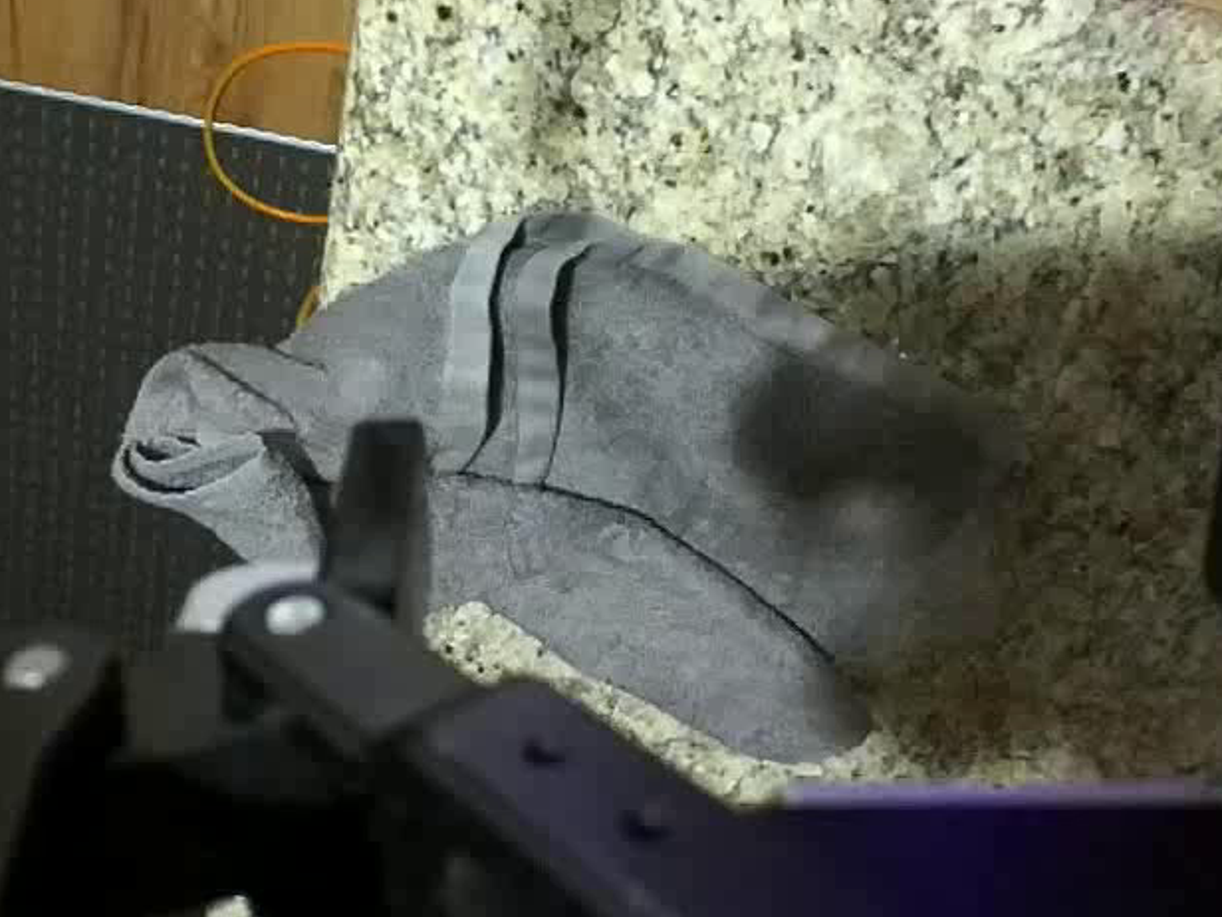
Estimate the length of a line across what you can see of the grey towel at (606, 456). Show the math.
Real size ≈ 36.8 cm
Edges: (297, 336), (994, 608)
Size in the image = √((994 − 297)² + (608 − 336)²) = 748 px
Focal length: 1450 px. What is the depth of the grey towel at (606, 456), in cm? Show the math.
Depth = focal length × real size ÷ size in the image = 1450 × 36.8 ÷ 748 = 71.3 cm
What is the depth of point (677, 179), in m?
0.632
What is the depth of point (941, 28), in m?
0.601
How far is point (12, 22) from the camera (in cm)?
153.6
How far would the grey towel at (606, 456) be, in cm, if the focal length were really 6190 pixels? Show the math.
Depth = focal length × real size ÷ size in the image = 6190 × 36.8 ÷ 748 = 304.5 cm
